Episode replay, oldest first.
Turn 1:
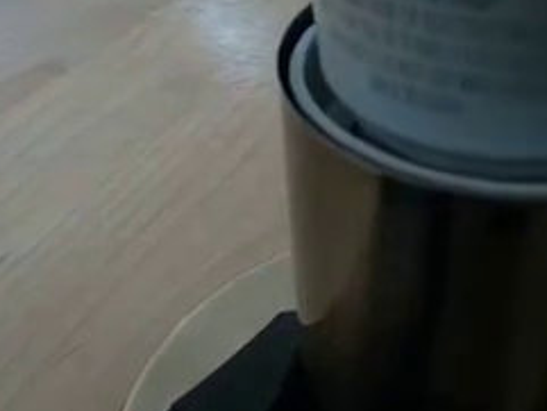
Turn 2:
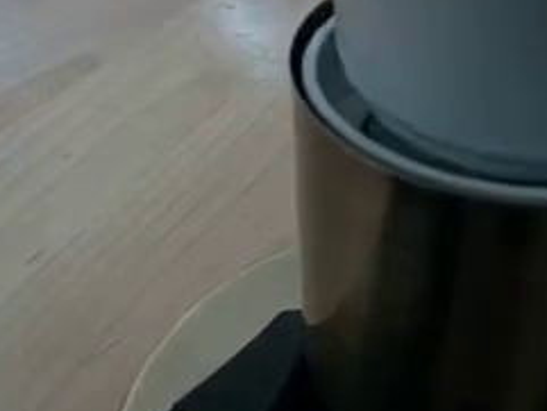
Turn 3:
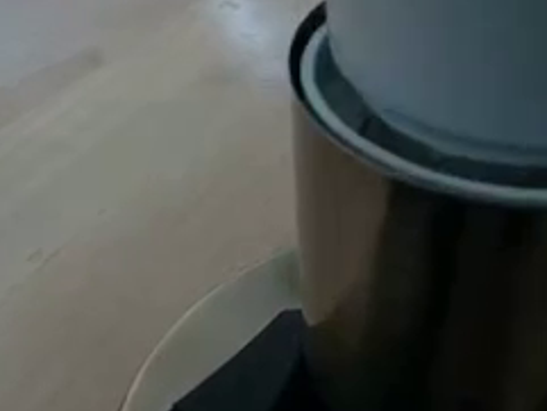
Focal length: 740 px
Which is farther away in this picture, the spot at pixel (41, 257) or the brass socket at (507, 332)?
spot at pixel (41, 257)
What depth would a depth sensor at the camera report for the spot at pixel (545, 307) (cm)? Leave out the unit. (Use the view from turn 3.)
5.9
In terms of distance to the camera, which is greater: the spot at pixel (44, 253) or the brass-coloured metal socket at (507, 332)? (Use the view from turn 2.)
spot at pixel (44, 253)
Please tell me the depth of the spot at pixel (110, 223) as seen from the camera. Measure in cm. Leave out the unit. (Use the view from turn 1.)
16.8
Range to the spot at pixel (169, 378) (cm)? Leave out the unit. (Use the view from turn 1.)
12.9
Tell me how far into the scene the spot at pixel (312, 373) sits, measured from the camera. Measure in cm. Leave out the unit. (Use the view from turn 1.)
8.5
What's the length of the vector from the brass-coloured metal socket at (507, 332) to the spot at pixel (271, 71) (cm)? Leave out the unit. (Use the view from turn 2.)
16.2
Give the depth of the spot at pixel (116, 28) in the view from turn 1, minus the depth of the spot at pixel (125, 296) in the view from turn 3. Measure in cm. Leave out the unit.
8.9
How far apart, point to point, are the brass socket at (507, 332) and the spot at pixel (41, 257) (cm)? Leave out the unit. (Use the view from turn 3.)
11.8
